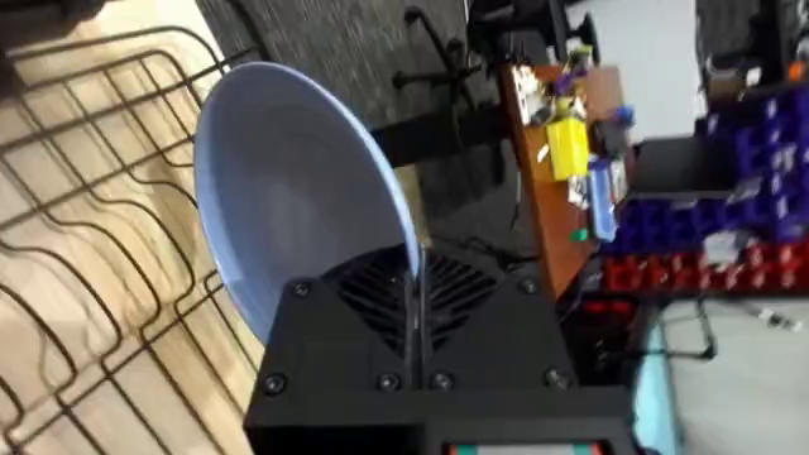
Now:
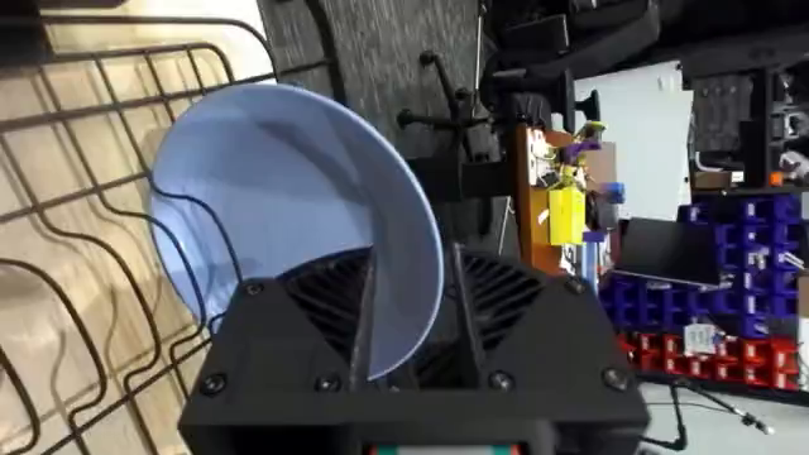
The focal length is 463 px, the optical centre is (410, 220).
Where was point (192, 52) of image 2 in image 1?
[144, 60]
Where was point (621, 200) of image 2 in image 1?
[630, 122]
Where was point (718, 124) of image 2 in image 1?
[728, 22]
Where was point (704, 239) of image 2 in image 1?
[725, 149]
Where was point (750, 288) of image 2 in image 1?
[779, 191]
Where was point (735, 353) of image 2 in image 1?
[769, 260]
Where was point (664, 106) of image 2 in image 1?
[667, 15]
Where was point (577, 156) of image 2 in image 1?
[569, 86]
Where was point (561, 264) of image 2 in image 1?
[571, 198]
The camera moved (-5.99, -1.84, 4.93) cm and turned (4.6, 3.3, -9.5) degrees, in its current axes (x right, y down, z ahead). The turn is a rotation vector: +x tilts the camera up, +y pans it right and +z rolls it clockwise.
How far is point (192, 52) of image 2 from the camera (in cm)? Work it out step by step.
In image 1: (144, 60)
Lens distortion: small
With the camera's turn undone = (144, 60) rotated by (-4.6, -3.3, 9.5) degrees = (143, 52)
Parallax in x = 143 - 192 = -49 px
Pixels from centre = 143 - 410 = -267 px
Depth = (focal length * move right - pixels from centre * move ahead) / parallax = (463 * (-5.99) - (-267) * 4.93) / (-49) = (-2773.37 - (-1316.31)) / (-49) = -1457.06 / (-49) = 29.7 cm
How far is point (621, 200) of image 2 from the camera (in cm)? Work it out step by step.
In image 1: (630, 122)
Lens distortion: small
With the camera's turn undone = (630, 122) rotated by (-4.6, -3.3, 9.5) degrees = (606, 196)
Parallax in x = 606 - 621 = -15 px
Pixels from centre = 606 - 410 = 196 px
Depth = (focal length * move right - pixels from centre * move ahead) / parallax = (463 * (-5.99) - 196 * 4.93) / (-15) = (-2773.37 - 966.28) / (-15) = -3739.65 / (-15) = 249.3 cm
